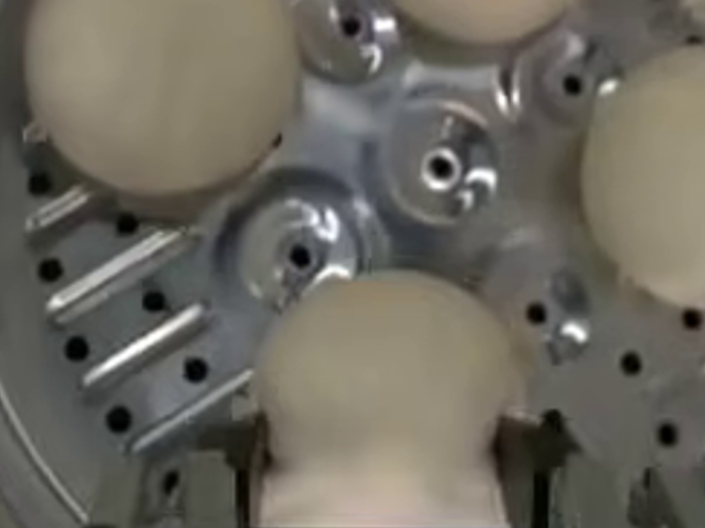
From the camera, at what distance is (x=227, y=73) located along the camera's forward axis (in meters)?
0.240

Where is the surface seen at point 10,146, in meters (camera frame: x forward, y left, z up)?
(0.268, 0.098, 0.034)

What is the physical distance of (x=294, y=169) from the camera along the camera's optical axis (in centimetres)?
28.0

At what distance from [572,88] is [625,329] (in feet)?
0.246

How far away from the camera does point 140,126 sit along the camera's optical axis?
238 mm

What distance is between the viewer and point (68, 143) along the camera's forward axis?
0.812 ft

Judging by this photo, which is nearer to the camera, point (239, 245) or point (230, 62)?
point (230, 62)

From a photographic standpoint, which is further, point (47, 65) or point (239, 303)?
point (239, 303)

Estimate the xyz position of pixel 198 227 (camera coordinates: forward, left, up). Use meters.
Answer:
(0.273, 0.045, 0.011)

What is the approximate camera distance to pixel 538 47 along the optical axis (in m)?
0.293

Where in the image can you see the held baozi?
[390, 396]

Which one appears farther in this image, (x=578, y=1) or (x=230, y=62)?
(x=578, y=1)

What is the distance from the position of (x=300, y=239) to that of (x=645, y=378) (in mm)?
109

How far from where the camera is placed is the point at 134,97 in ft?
0.771

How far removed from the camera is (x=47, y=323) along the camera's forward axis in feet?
0.862

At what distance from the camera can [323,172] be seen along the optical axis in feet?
0.920

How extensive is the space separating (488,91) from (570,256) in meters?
0.056

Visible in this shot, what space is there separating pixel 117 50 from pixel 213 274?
0.071m
